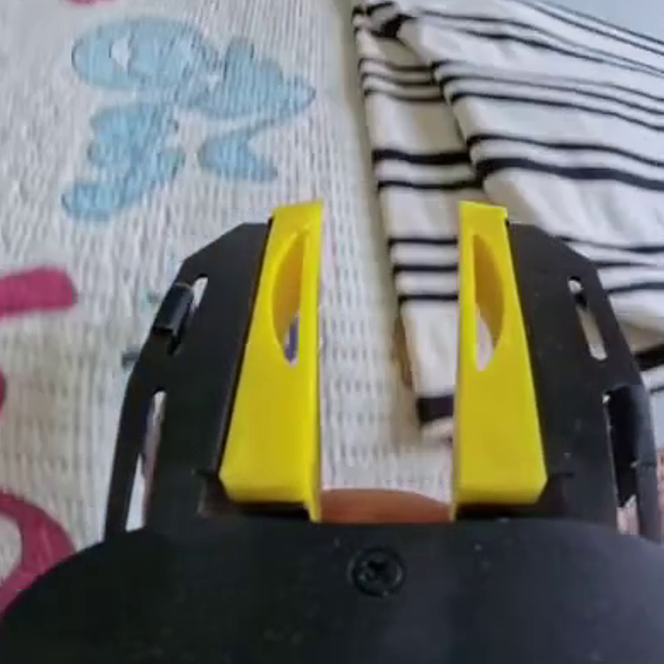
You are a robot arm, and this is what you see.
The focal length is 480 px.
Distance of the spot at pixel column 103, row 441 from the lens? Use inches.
7.6 inches
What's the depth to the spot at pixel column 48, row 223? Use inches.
8.4 inches
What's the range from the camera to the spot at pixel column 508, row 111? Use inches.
11.9 inches
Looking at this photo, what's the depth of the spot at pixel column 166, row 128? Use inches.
10.2 inches
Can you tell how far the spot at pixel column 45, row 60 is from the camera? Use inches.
9.9 inches
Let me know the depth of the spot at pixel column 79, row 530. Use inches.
7.1 inches
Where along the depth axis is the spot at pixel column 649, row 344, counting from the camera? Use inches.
9.9 inches
